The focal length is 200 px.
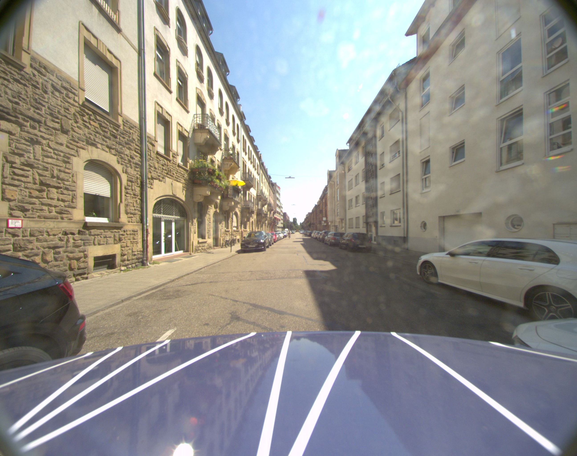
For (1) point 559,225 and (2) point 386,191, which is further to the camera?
(2) point 386,191

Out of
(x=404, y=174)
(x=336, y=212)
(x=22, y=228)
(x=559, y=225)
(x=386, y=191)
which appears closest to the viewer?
(x=22, y=228)

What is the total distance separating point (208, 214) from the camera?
50.4 feet

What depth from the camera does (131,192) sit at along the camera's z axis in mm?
8045

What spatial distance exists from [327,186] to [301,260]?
1602 inches

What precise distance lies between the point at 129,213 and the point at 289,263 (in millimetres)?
7033

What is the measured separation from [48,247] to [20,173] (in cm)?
186

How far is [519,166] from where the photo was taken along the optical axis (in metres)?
7.71

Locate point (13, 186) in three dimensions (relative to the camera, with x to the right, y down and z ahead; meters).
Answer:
(-6.33, -1.00, 4.65)

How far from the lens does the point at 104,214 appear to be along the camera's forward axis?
8.41 metres

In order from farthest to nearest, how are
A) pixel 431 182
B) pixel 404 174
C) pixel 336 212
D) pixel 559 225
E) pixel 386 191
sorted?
pixel 336 212 → pixel 386 191 → pixel 404 174 → pixel 431 182 → pixel 559 225

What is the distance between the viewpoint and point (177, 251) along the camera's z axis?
41.9 feet

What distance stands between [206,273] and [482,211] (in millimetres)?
12520

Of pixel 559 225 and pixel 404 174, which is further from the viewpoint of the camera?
pixel 404 174

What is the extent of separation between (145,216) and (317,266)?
7.80m

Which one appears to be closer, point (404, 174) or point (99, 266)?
point (99, 266)

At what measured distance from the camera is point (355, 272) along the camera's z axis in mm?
7991

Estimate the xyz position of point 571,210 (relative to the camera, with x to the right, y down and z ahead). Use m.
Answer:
(8.66, -0.62, 6.22)

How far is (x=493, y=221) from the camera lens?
8.65 m

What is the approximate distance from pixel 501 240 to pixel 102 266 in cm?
1522

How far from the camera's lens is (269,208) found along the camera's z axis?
53534mm

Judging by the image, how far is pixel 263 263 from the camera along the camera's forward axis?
1030 centimetres

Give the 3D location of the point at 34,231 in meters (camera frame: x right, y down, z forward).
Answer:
(-6.26, 0.03, 4.96)
